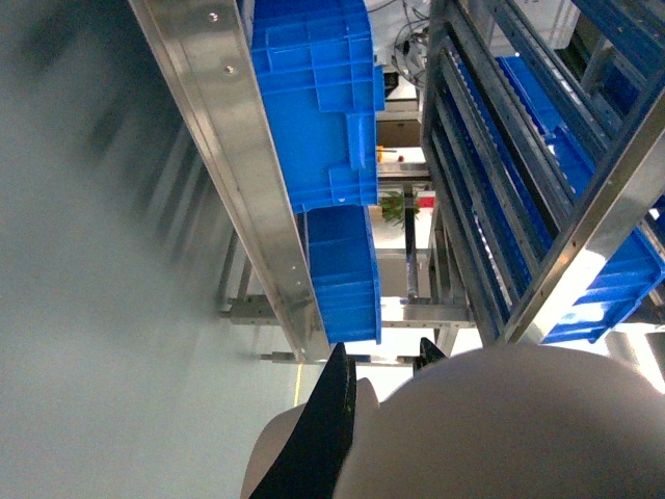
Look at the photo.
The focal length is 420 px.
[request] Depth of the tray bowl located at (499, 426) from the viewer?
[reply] Approx. 6.1 centimeters.
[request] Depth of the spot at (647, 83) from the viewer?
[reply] Approx. 50.0 centimeters.
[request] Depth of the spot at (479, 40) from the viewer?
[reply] Approx. 100.5 centimeters.
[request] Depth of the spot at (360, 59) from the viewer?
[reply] Approx. 51.4 centimeters.
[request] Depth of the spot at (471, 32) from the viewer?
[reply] Approx. 103.6 centimeters.
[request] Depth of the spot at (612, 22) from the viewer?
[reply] Approx. 63.6 centimeters.
